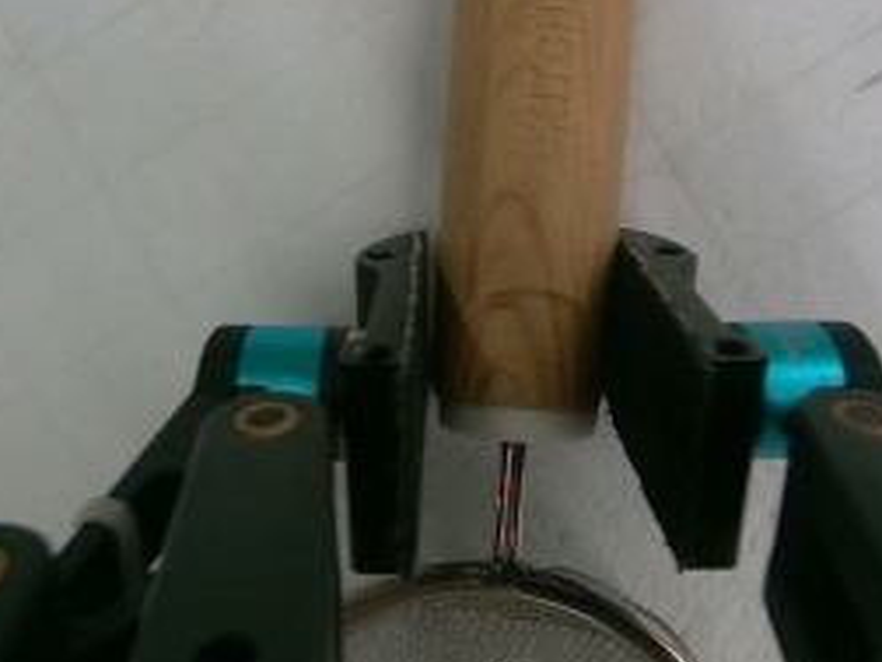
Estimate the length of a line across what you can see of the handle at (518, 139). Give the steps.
True size ≈ 2.0 cm
Endpoints: (451, 135), (622, 146)
Apparent size = √((622 − 451)² + (146 − 135)²) = 171 px
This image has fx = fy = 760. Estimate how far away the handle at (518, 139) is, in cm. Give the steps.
Depth = focal length × true size / apparent size = 760 × 2.0 / 171 = 8.9 cm
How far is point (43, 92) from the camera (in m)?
0.112
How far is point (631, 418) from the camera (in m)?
0.084
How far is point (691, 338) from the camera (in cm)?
6.9
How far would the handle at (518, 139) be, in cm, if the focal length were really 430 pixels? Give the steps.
Depth = focal length × true size / apparent size = 430 × 2.0 / 171 = 5.0 cm
